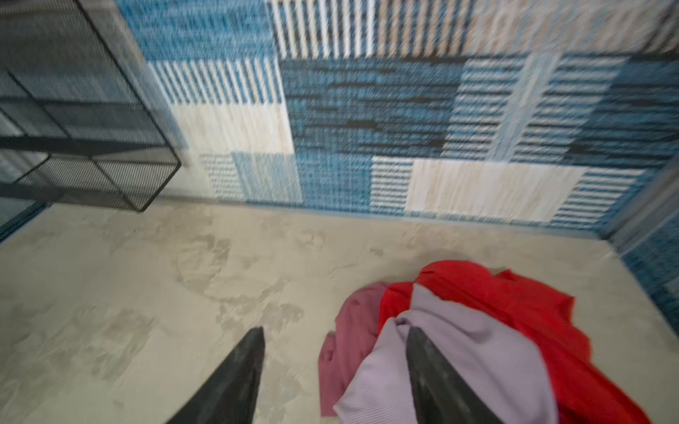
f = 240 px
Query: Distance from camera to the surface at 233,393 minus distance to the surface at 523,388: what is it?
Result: approx. -10.2 cm
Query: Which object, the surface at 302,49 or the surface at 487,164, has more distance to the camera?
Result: the surface at 487,164
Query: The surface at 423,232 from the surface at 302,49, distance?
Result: approx. 33.1 cm
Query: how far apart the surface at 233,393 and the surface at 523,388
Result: approx. 20.4 cm
